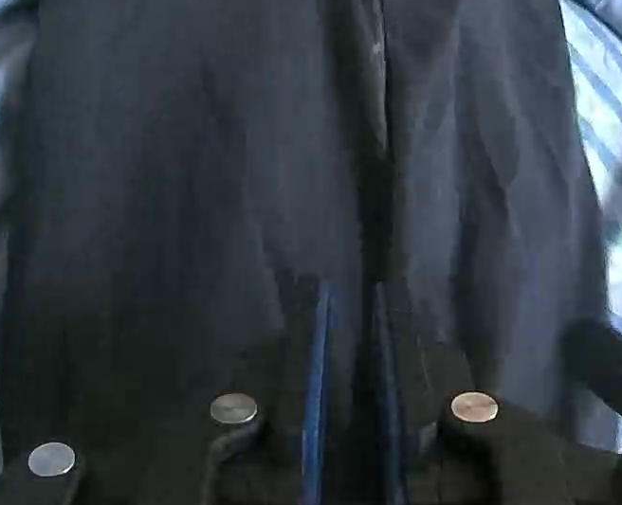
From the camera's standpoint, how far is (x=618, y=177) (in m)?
0.30

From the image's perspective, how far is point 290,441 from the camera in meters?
0.07

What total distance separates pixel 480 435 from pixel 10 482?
61 mm

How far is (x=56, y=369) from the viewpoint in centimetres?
13.6

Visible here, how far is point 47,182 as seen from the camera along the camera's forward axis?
5.75 inches

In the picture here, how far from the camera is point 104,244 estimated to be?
149mm

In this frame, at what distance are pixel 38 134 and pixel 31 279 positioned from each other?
0.132 ft

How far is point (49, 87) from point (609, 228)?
27.3 cm

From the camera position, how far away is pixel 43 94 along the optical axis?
149mm

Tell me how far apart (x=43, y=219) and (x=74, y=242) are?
1.1 centimetres

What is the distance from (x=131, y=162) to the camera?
0.16 meters

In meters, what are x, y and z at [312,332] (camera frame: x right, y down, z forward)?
(0.000, 0.013, 0.098)

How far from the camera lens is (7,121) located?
17.0 centimetres

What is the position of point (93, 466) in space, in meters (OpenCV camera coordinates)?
(-0.029, 0.030, 0.072)

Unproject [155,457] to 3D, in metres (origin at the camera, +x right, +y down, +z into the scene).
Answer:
(-0.020, 0.027, 0.071)

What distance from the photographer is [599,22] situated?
0.33 m

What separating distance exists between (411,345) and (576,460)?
0.108ft

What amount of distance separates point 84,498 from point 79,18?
0.450 ft
